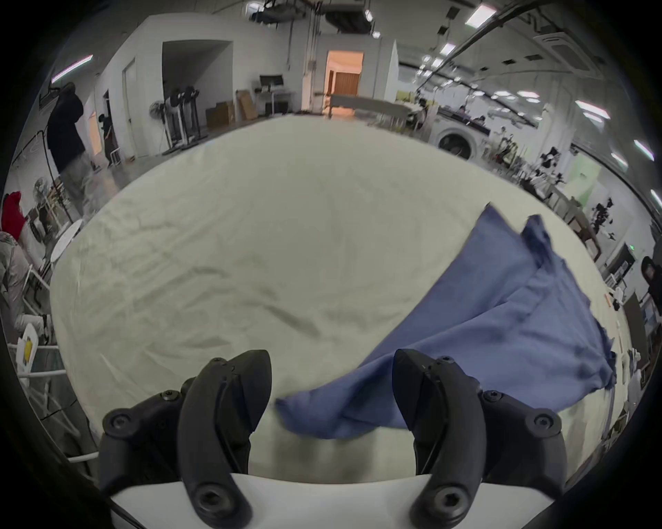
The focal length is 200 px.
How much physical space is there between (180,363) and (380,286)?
176mm

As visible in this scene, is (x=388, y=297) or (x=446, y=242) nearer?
(x=388, y=297)

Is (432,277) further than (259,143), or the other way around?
(259,143)

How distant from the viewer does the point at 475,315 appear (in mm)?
164

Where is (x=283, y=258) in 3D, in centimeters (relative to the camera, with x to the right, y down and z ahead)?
(-4.5, -0.6, 18.0)

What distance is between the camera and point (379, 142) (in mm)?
554

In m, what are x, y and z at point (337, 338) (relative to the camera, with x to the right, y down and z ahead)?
(0.004, 0.054, 0.137)

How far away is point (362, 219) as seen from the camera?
0.234 m

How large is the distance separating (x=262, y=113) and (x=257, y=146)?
231.68 inches

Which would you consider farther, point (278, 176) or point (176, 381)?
point (278, 176)

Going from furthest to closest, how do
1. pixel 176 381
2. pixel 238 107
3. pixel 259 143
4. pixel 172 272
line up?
pixel 238 107 > pixel 259 143 > pixel 172 272 > pixel 176 381

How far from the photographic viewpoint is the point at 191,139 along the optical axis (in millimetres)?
2642

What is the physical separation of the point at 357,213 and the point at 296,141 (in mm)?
351

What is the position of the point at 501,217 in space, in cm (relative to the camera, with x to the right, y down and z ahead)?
(34.8, -9.7, 29.3)

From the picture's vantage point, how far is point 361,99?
1.317 metres

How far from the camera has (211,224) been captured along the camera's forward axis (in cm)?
20.0

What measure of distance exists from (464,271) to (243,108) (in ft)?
18.579

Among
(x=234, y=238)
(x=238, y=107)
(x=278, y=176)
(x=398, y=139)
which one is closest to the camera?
(x=234, y=238)

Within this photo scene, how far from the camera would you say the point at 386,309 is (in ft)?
0.515

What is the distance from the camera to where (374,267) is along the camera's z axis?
0.608 ft

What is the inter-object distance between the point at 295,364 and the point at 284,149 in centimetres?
43.8

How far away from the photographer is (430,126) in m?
1.451

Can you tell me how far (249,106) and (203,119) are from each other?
1459 millimetres
